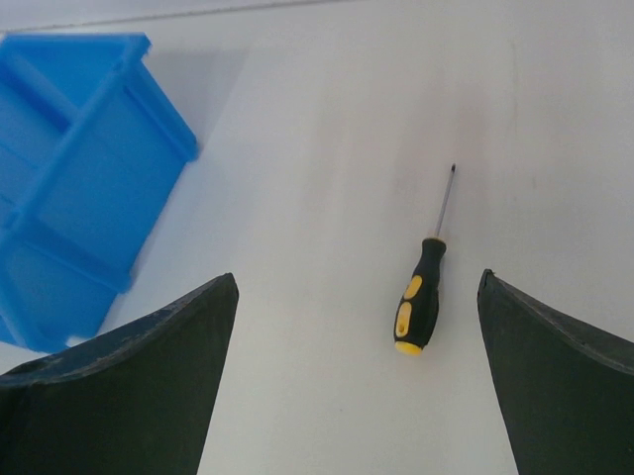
distance camera to the screwdriver at (421, 288) ... 28 centimeters.
the blue bin at (46, 198) depth (from camera) ... 29 centimeters.
the blue bin at (46, 198) → the screwdriver at (421, 288) length ... 25 centimeters.
pixel (493, 328)–pixel (20, 111) distance ... 45 centimeters.
pixel (280, 23) distance from lens ... 50 centimeters.
pixel (262, 71) distance from viewpoint ... 46 centimeters.
viewer distance to pixel (493, 328) ... 13 centimeters.
